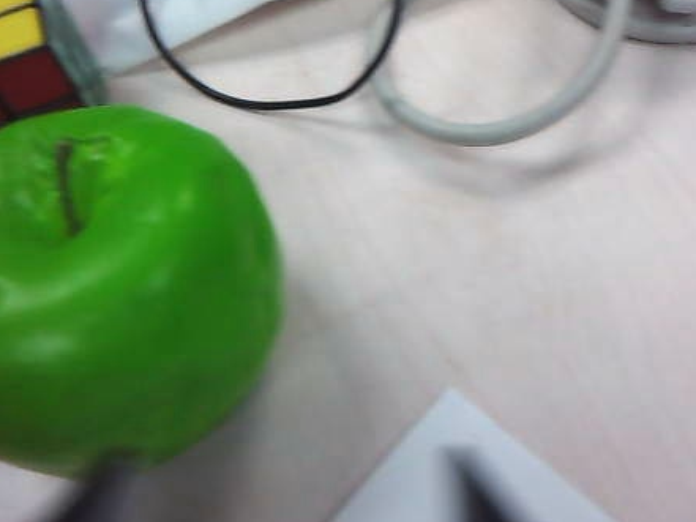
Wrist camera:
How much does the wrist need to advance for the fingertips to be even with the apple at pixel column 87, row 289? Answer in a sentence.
That'd be 3.6 cm.
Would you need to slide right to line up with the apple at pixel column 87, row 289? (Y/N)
N
